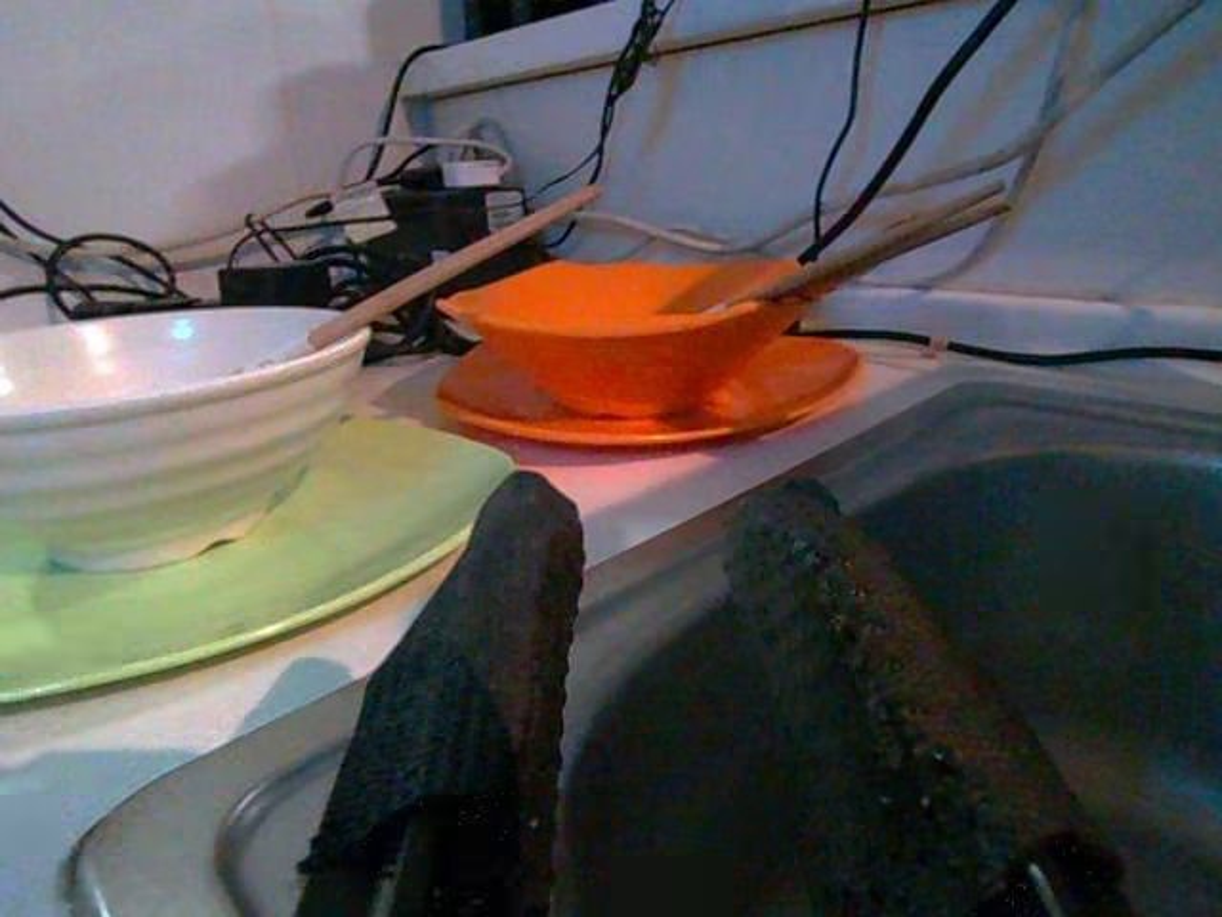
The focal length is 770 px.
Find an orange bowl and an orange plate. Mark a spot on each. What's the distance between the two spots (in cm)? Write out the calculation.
Orange bowl: pixel (659, 373), depth ≈ 32.9 cm
Orange plate: pixel (791, 377), depth ≈ 37.6 cm
Gap in the image plane ≈ 6.8 cm
Depth gap = 37.6 - 32.9 = 4.7 cm
Straight-line distance = √(gap in the image plane² + depth gap²) = √(6.8² + 4.7²) = 8.3 cm
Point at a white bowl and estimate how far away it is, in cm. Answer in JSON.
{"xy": [149, 447], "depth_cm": 19.7}
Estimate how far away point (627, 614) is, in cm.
21.3
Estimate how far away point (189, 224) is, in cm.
68.6
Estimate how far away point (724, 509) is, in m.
0.28
